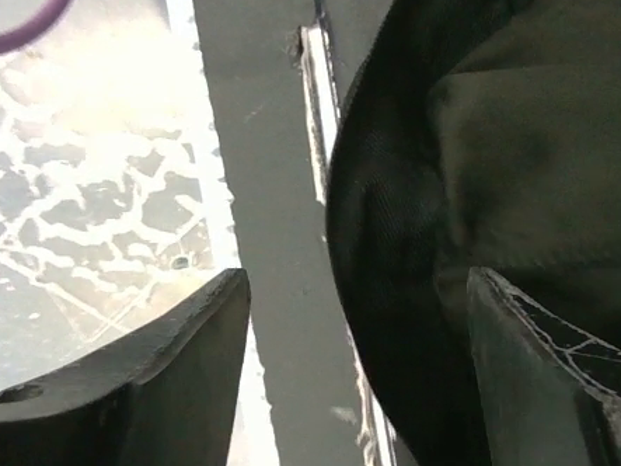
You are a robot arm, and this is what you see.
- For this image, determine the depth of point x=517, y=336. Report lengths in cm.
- 9.9 centimeters
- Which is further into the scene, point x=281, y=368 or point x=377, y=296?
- point x=281, y=368
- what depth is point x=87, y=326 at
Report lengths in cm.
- 30.6 centimeters
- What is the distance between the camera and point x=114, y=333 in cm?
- 29.9 centimeters
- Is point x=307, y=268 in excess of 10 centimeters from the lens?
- yes
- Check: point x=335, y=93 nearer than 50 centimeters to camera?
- yes
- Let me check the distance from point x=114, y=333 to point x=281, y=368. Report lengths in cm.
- 9.0 centimeters
